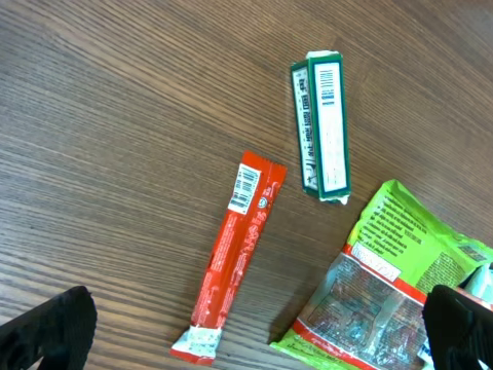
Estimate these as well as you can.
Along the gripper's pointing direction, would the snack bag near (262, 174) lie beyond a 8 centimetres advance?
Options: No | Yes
Yes
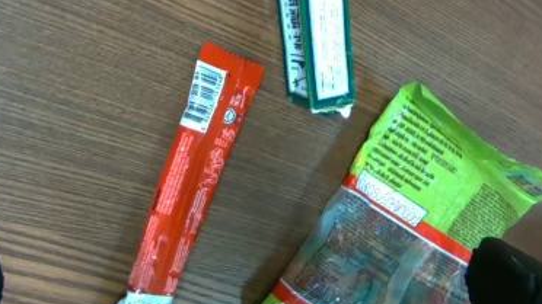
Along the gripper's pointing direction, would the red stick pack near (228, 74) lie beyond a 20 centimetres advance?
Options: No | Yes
No
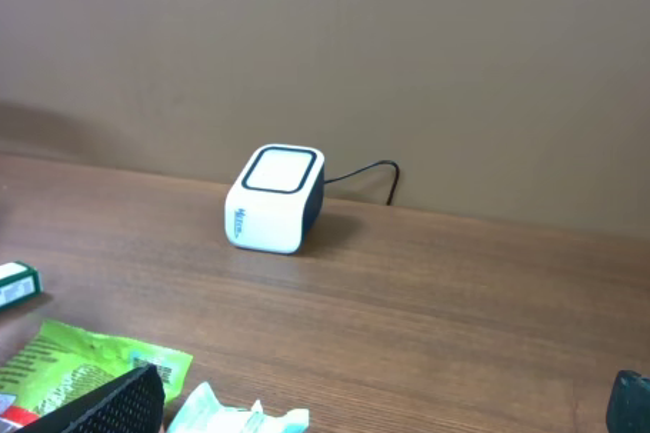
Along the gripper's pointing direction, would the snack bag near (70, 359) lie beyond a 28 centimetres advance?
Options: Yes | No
No
